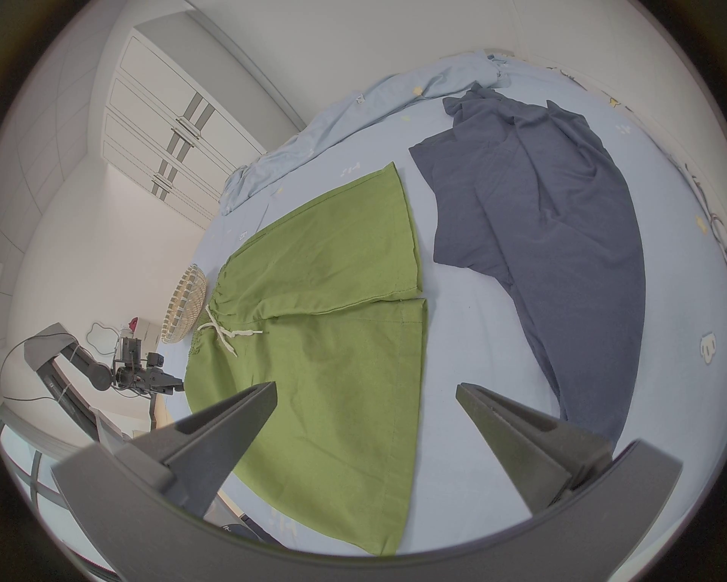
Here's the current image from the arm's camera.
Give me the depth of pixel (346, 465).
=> That's 15.0 centimetres.
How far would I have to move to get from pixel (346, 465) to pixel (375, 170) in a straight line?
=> Roughly 45.1 centimetres.
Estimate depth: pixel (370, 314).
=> Around 20.1 centimetres.
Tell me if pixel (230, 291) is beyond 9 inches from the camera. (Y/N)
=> Y
